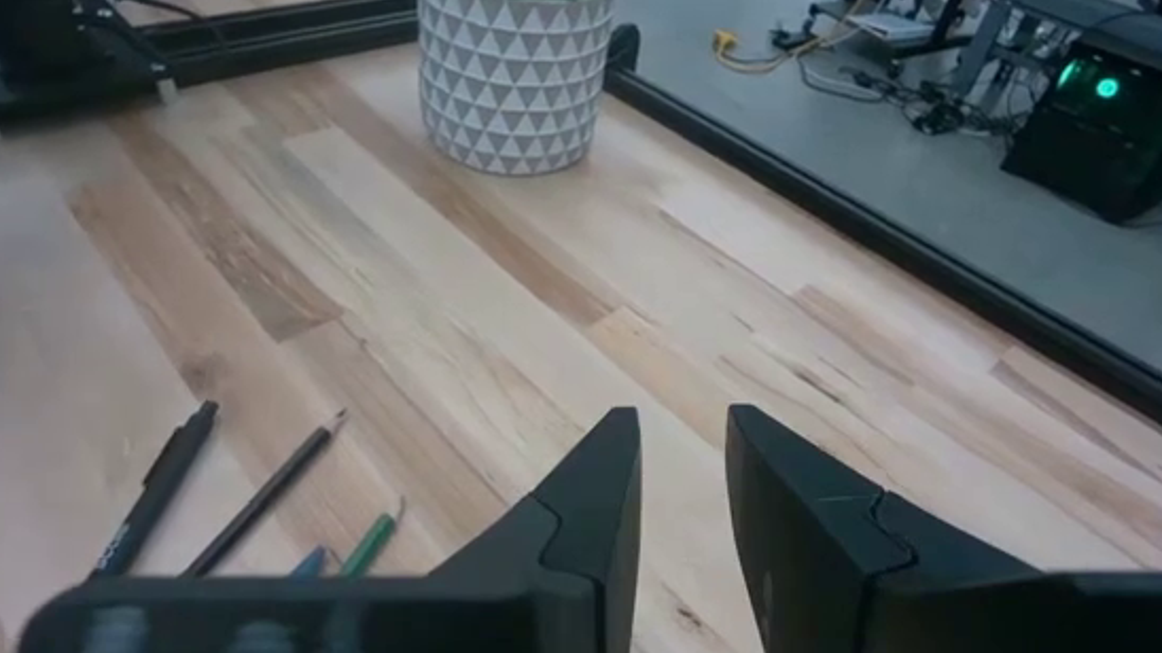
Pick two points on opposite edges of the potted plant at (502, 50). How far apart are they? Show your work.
Real size: about 12.2 cm
Endpoints: (423, 50), (605, 50)
Apparent size = 605 - 423 = 182 px
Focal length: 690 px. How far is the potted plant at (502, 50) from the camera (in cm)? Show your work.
Depth = focal length * real size / apparent size = 690 * 12.2 / 182 = 46.3 cm
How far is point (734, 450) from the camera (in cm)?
10.3
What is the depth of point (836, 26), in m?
3.411
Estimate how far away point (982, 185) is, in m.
2.494
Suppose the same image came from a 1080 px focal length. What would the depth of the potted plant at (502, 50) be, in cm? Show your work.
Depth = focal length * real size / apparent size = 1080 * 12.2 / 182 = 72.4 cm
